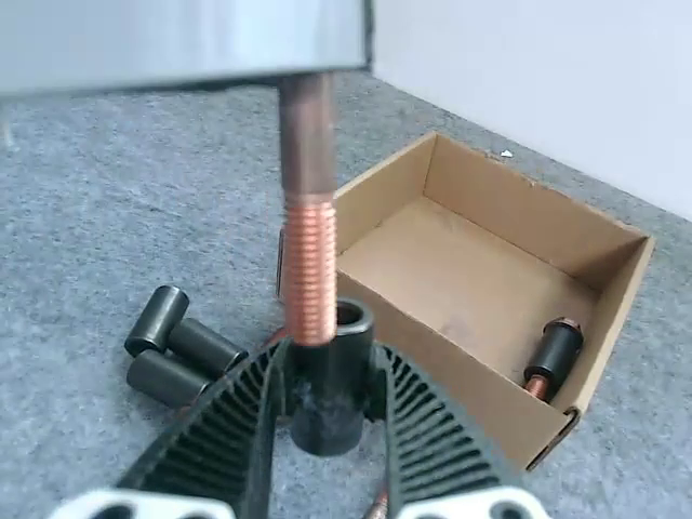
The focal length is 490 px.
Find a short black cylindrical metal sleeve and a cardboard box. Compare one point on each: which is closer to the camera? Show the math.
Short black cylindrical metal sleeve: at (164, 310), depth ≈ 23.2 cm
Cardboard box: at (465, 254), depth ≈ 32.1 cm
Depths: 23.2 < 32.1
Answer: short black cylindrical metal sleeve
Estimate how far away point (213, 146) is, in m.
0.370
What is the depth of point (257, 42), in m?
0.061
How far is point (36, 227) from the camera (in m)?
0.277
